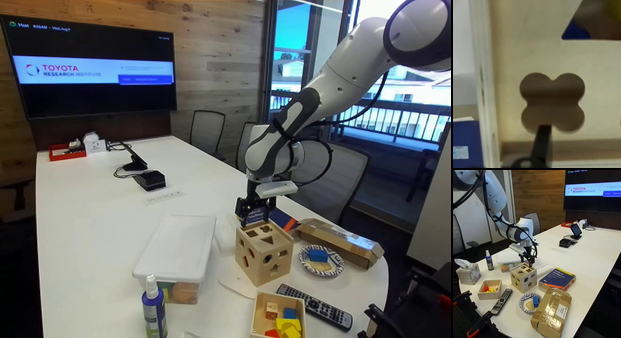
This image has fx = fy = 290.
Does point (461, 93) appear closer to the camera than the top panel at (596, 60) in this picture? (Y/N) N.
What's the z-distance of point (503, 114) from the camera? Use a full sentence. The depth of point (503, 114) is 17.0 cm.
Does point (604, 103) fall at a range of less than 8.8 cm from the camera? (Y/N) N.
please estimate depth for point (620, 103)
Use a full sentence. From the lens, point (620, 103) is about 17.3 cm away.
please estimate depth for point (516, 42)
Use a full sentence. The estimated depth of point (516, 42) from the camera is 16.0 cm.
closer to camera: point (469, 105) or point (570, 136)? Use a full sentence. Of point (469, 105) and point (570, 136), the camera is closer to point (570, 136).
